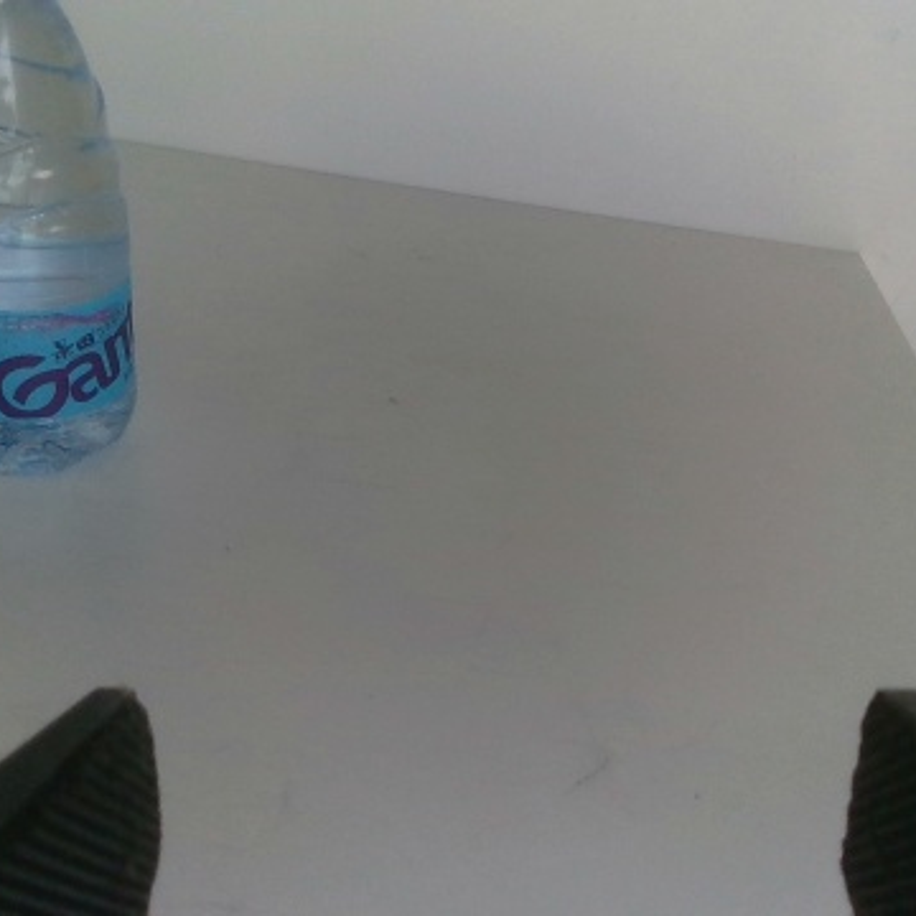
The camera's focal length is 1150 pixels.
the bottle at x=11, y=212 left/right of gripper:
Left.
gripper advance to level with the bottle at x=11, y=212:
22.0cm.
